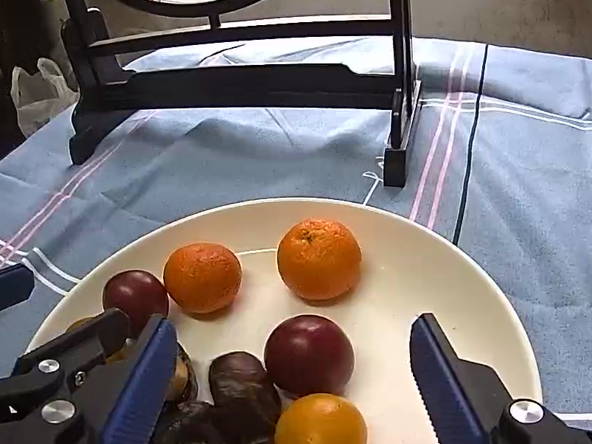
grip width for the tangerine at x=318, y=255: 5 cm
the tangerine at x=318, y=255 range from camera: 23 cm
